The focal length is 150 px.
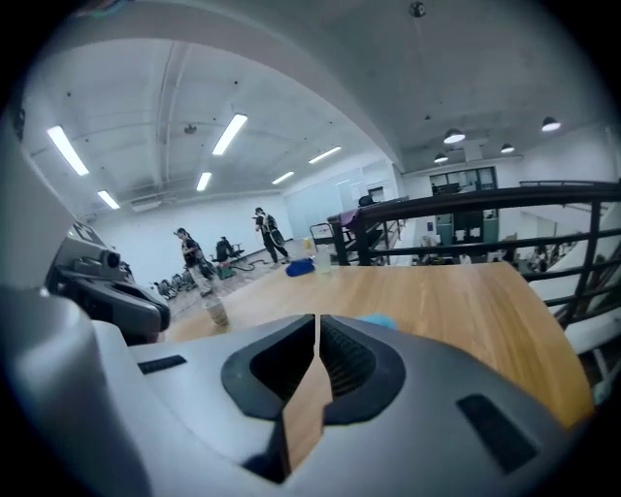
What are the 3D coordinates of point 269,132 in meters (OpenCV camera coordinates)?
(-1.311, -3.104, 3.508)

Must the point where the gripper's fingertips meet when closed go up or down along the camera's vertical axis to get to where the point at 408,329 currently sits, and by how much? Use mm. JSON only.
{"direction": "down", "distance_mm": 155}

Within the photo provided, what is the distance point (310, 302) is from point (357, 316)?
0.619 ft

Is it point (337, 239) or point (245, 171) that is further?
point (245, 171)

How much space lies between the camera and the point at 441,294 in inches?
13.64

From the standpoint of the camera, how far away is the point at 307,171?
19.590ft

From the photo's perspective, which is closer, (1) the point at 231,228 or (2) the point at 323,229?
(2) the point at 323,229

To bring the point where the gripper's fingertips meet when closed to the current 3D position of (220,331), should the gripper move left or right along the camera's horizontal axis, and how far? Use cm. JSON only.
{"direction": "left", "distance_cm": 32.7}

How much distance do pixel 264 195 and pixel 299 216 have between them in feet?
6.742

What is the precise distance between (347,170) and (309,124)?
2196mm

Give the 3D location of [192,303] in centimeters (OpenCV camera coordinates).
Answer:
(-256.0, 128.2, 240.8)

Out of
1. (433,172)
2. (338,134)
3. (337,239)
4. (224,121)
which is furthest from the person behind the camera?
(433,172)

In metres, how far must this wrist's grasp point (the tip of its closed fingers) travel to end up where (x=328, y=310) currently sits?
0.382

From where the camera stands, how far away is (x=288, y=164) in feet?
19.662

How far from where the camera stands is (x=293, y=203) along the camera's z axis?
22.093 feet

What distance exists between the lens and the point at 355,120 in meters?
1.586

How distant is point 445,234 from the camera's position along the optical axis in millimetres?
5702

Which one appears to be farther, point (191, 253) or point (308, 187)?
point (308, 187)

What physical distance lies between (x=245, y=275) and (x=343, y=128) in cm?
530.5

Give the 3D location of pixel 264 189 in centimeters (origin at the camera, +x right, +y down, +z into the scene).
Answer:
(-231.8, -237.0, 627.7)

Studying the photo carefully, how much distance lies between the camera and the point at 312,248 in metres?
4.949

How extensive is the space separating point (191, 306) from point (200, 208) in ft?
13.157

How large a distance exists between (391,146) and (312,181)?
3630 mm

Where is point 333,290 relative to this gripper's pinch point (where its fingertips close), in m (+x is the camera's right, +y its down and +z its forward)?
(0.077, 0.139, 0.454)

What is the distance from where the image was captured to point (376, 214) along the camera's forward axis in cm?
70.0

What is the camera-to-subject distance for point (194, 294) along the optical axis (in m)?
2.869

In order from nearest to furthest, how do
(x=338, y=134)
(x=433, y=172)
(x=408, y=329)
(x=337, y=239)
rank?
(x=408, y=329), (x=337, y=239), (x=338, y=134), (x=433, y=172)
